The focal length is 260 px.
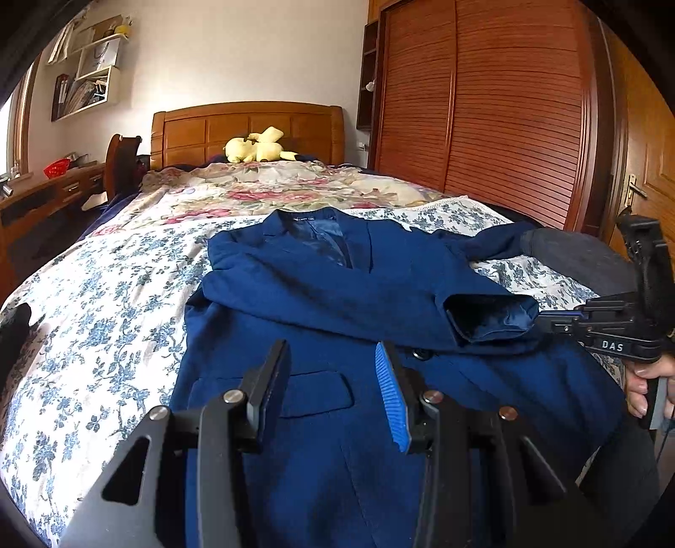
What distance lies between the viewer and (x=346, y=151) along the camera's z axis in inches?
77.32

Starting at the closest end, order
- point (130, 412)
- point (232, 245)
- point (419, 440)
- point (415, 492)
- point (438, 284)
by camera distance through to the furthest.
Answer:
1. point (419, 440)
2. point (415, 492)
3. point (130, 412)
4. point (438, 284)
5. point (232, 245)

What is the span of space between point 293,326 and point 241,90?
6.441 feet

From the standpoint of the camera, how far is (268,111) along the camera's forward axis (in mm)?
1545

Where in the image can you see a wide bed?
[106, 295]

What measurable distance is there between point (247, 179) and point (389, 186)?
79.5 cm

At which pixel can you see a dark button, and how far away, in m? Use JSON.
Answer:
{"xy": [418, 353], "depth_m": 0.240}

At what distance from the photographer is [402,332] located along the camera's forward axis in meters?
0.26

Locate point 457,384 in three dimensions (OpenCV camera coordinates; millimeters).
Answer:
(108, 92, 196)

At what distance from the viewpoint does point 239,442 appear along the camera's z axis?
6.1cm

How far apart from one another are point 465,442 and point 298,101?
215.9 centimetres

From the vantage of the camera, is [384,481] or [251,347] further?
[251,347]

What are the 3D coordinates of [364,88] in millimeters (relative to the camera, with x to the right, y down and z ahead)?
(239, -1574, 1691)

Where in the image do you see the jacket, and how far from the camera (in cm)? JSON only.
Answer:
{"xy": [338, 295], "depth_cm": 32.7}

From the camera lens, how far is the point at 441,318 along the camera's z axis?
0.29 meters

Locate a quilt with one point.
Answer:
(274,186)

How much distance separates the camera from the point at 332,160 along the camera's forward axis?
185.6cm

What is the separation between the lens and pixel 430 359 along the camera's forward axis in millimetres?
232

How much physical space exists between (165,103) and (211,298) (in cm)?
192.5

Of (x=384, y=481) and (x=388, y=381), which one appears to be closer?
(x=388, y=381)

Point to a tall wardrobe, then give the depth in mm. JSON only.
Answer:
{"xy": [485, 106], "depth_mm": 781}

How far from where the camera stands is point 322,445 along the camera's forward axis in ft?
0.49

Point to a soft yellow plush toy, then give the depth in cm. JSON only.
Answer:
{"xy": [257, 146], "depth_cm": 148.0}
